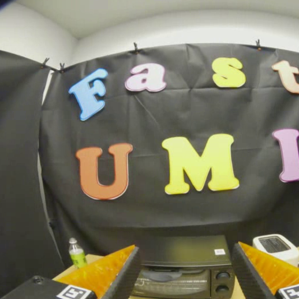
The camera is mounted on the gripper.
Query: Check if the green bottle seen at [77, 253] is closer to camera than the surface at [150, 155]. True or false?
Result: true
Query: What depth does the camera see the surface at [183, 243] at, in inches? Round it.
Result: 21
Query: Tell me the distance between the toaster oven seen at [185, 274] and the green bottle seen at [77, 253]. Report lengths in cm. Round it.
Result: 42
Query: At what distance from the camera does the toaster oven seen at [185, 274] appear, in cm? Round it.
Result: 38
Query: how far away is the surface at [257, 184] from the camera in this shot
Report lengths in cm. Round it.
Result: 75
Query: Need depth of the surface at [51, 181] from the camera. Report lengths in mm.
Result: 957
